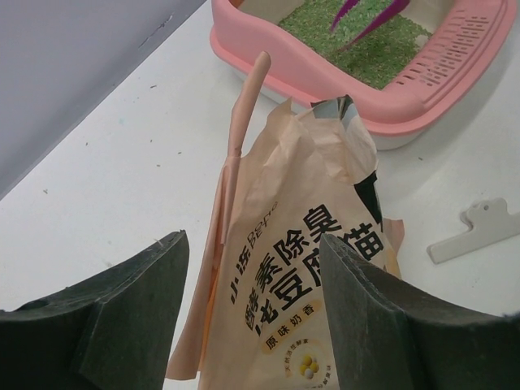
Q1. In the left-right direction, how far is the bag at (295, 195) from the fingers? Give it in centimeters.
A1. right 2.3 centimeters

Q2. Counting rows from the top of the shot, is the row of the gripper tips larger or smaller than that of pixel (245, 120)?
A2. larger

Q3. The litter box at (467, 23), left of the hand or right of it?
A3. right

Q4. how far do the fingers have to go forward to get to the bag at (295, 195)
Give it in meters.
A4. approximately 0.067 meters

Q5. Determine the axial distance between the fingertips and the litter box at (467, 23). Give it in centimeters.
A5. approximately 34.7 centimeters

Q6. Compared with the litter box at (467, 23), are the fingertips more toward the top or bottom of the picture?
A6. bottom

